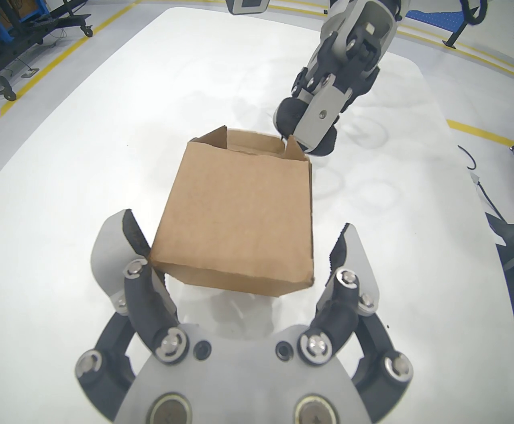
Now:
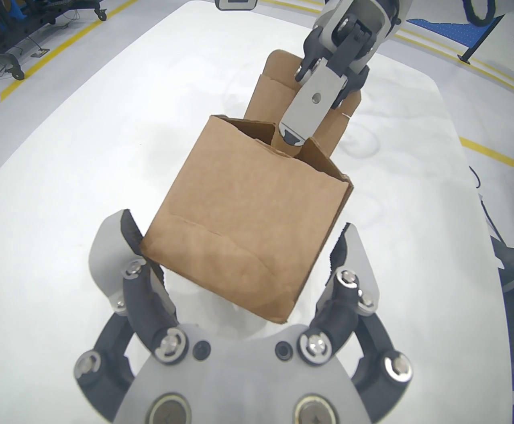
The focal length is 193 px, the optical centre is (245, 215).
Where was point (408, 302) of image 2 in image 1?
[409, 284]
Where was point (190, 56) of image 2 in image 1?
[176, 62]
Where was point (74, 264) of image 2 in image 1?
[74, 271]
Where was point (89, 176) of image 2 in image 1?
[84, 184]
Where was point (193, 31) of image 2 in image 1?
[177, 38]
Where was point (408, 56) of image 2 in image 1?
[394, 46]
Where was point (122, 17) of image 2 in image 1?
[109, 32]
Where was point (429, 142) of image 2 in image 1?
[418, 126]
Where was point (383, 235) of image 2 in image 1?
[379, 220]
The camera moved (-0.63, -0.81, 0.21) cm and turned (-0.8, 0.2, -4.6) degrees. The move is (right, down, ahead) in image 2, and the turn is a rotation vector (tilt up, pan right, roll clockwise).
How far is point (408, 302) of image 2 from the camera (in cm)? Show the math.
Match in image 1: (409, 284)
Lens distortion: too large to triangulate
Depth by eye ≈ 18.2 cm
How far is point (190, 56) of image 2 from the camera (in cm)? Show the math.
Match in image 1: (176, 62)
Lens distortion: too large to triangulate
Depth by eye ≈ 30.4 cm
